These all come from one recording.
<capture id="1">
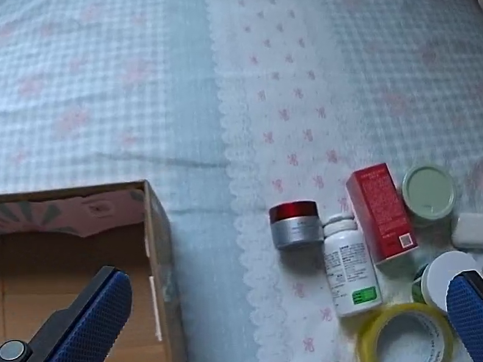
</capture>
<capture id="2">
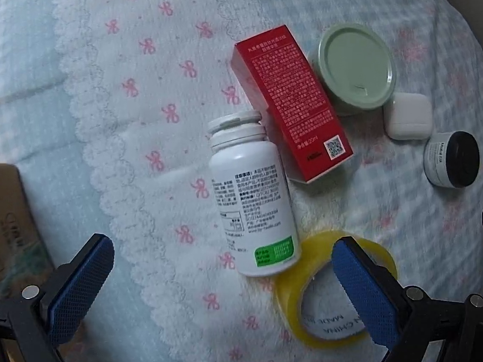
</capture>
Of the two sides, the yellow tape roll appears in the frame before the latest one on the right.
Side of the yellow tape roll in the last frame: right.
